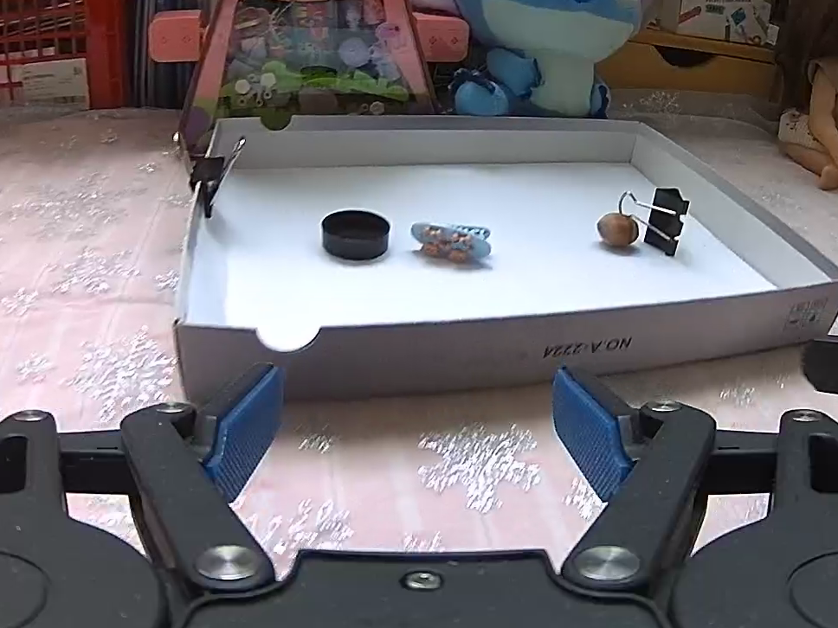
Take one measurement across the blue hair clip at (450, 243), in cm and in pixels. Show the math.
Actual size ≈ 3.6 cm
Endpoints: (416, 241), (490, 247)
Size in pixels = sqrt((490 - 416)^2 + (247 - 241)^2) = 74 px
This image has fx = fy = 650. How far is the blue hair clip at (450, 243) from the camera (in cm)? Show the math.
Depth = focal length * actual size / size in pixels = 650 * 3.6 / 74 = 31.6 cm
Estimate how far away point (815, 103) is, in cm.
52.2
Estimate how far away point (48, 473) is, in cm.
7.3
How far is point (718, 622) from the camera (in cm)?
4.7
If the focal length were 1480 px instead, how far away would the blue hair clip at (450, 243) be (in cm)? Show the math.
Depth = focal length * actual size / size in pixels = 1480 * 3.6 / 74 = 72.0 cm
